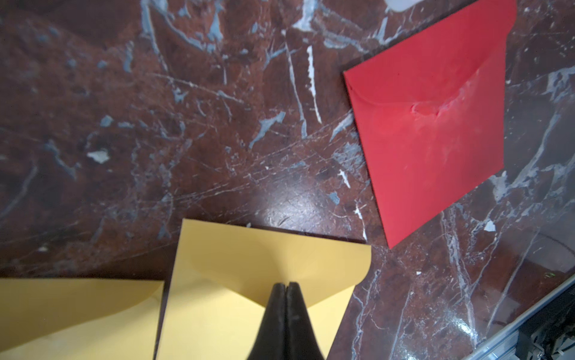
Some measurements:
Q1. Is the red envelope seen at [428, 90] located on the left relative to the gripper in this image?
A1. nope

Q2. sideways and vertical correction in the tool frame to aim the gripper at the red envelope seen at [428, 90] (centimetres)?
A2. To center the red envelope seen at [428, 90] on the tool axis, the gripper moves 7.6 cm to the right and 7.9 cm up.

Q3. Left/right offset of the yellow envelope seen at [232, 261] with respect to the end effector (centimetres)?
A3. 2.7 cm to the left to line up with the yellow envelope seen at [232, 261].

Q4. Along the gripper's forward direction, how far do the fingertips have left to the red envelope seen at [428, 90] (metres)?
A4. 0.054 m along the approach axis.

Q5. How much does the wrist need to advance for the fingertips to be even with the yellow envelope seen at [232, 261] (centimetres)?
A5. That'd be 1.0 cm.

